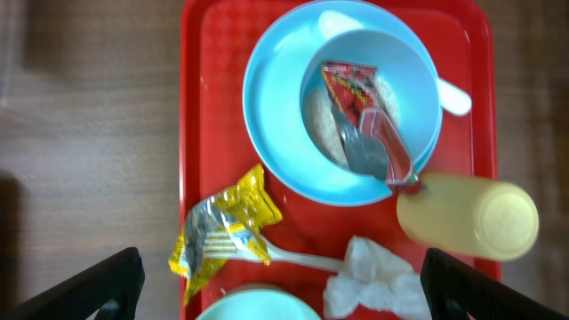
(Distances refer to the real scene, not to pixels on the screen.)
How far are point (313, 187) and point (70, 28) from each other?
25.4 cm

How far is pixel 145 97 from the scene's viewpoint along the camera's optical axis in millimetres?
256

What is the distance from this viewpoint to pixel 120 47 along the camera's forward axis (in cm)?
25.5

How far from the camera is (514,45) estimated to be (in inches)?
12.21

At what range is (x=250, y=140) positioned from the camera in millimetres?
265

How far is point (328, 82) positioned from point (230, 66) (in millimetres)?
92

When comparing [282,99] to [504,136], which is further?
[504,136]

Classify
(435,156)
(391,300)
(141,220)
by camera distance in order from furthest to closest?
(435,156) > (141,220) > (391,300)

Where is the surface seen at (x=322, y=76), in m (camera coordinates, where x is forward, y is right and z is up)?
(0.245, 0.032, 0.072)

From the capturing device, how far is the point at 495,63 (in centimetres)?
30.6

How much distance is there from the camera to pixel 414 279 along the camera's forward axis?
0.733ft

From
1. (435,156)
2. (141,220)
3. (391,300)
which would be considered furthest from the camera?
(435,156)

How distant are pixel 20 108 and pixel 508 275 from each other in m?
0.490

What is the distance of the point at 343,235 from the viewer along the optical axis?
274 mm

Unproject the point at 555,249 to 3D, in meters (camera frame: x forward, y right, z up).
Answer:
(0.309, 0.292, -0.096)

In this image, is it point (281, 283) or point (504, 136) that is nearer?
point (281, 283)

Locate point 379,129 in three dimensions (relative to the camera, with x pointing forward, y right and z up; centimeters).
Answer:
(21.1, 6.9, 2.3)

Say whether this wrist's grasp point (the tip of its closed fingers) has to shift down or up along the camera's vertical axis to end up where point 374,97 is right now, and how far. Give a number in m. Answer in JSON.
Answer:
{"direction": "up", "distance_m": 0.084}

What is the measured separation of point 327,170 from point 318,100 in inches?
2.52

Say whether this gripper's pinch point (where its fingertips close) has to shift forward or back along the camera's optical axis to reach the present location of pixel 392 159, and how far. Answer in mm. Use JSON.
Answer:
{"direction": "forward", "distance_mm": 111}

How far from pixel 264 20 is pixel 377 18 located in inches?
4.11

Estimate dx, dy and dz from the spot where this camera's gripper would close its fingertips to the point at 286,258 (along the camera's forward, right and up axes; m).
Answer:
(0.163, 0.003, -0.054)

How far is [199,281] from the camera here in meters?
0.228

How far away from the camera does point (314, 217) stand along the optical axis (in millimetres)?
270

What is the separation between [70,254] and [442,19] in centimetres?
41.6

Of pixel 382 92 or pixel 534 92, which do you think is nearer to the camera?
pixel 382 92

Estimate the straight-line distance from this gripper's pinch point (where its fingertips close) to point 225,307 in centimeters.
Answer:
15.4
